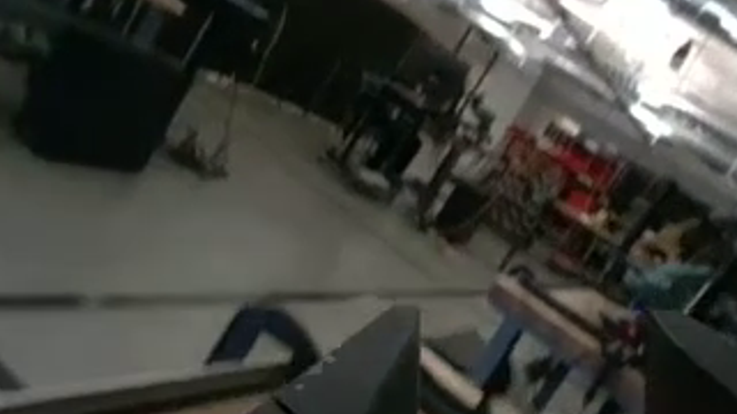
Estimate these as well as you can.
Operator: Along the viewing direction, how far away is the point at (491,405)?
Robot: 0.52 m
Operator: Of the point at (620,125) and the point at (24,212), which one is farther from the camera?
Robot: the point at (620,125)
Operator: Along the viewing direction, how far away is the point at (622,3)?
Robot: 5.13 m
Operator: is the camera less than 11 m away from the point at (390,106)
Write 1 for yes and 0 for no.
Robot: 1
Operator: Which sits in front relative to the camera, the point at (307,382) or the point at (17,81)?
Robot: the point at (307,382)
